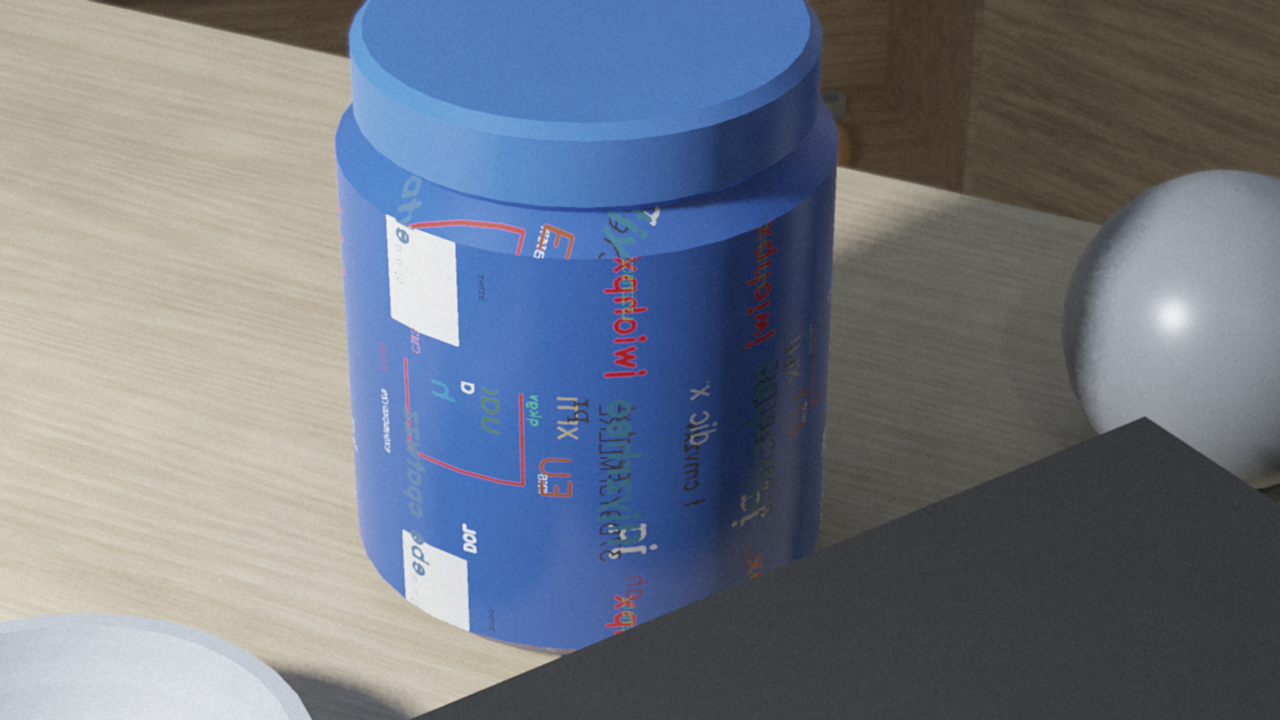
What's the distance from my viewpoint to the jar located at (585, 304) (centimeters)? roughly 42.1 centimetres
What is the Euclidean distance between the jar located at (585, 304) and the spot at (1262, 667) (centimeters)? roughly 11.2 centimetres
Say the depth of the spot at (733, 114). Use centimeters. roughly 41.6 centimetres
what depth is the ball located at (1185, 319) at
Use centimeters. roughly 47.1 centimetres
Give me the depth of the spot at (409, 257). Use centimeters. roughly 42.8 centimetres
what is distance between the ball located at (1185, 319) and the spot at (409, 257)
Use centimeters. roughly 13.4 centimetres
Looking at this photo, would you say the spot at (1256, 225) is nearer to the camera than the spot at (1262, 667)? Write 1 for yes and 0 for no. 0
